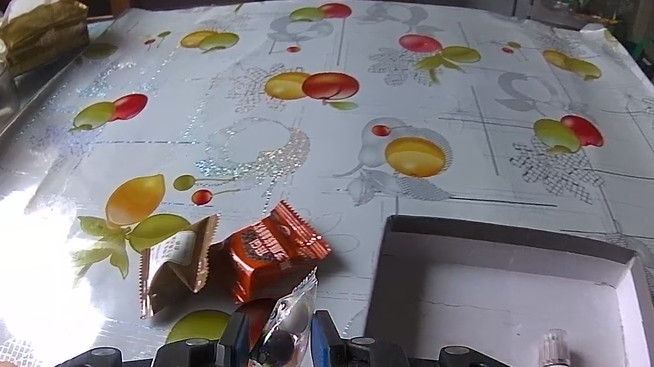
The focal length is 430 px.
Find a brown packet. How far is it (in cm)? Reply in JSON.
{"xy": [176, 269], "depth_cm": 26.4}
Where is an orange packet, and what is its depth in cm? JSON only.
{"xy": [273, 252], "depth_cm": 28.3}
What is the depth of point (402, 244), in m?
0.278
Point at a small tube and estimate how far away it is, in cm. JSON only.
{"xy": [554, 355], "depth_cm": 20.7}
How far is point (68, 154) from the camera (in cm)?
41.6
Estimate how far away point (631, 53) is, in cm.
104.0
